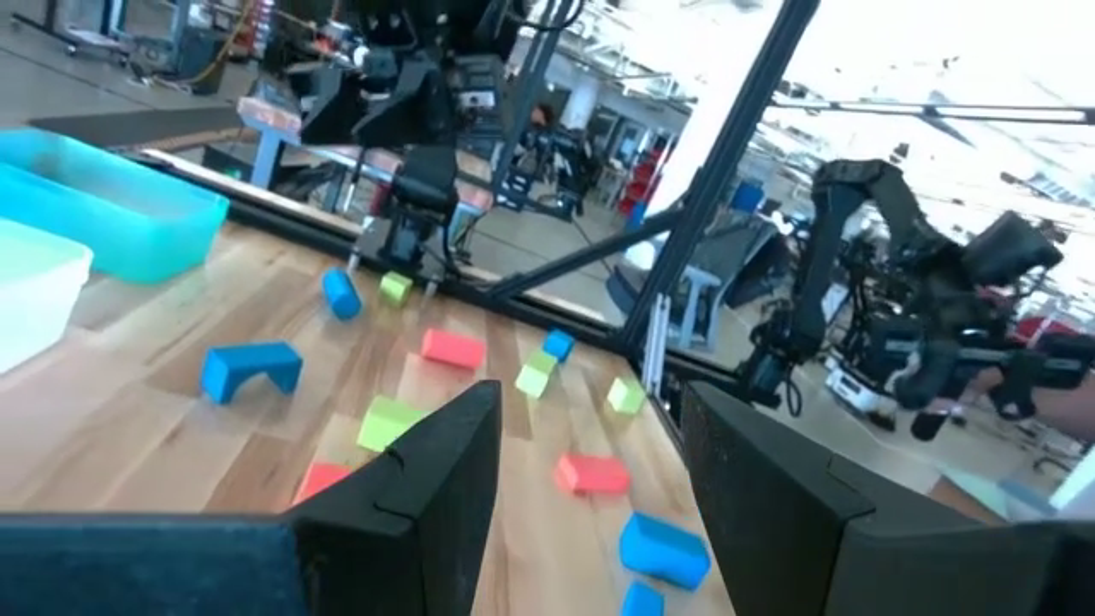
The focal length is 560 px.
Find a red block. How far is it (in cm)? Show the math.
Pixel: (454, 349)
Edges: (422, 342), (484, 356)
Size in pixels = √((484 - 422)² + (356 - 342)²) = 64 px
Actual size ≈ 7.0 cm
Depth = focal length × actual size / size in pixels = 560 × 7.0 / 64 = 61.2 cm
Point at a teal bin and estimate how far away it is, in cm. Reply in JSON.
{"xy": [120, 225], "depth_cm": 46.5}
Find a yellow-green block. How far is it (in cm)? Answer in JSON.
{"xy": [389, 420], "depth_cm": 41.4}
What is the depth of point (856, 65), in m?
4.091
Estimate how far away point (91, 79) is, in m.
3.942
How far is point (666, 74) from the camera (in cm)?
407.0
